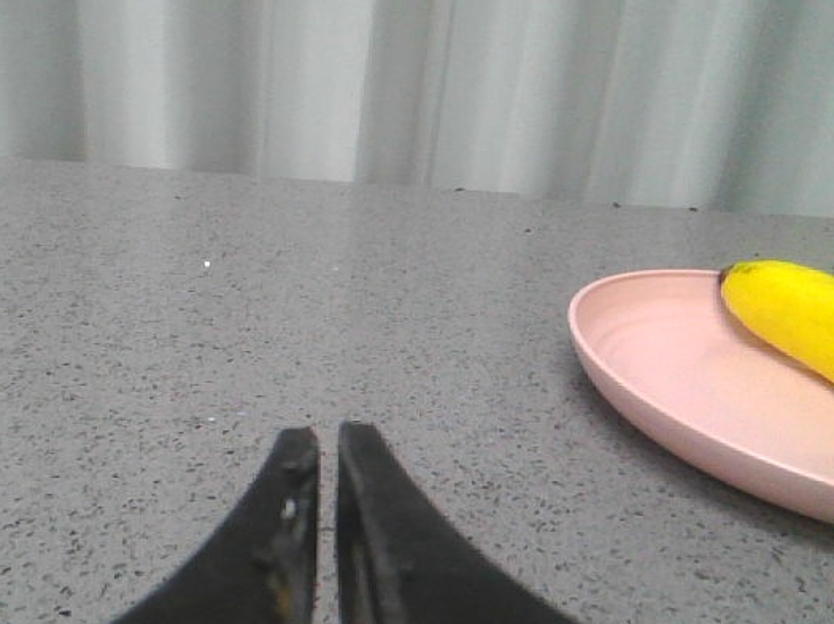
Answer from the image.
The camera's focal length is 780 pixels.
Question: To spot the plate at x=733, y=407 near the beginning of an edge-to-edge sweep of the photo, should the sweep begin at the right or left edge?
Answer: right

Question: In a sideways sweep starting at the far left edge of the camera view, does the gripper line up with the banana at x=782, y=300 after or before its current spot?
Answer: after

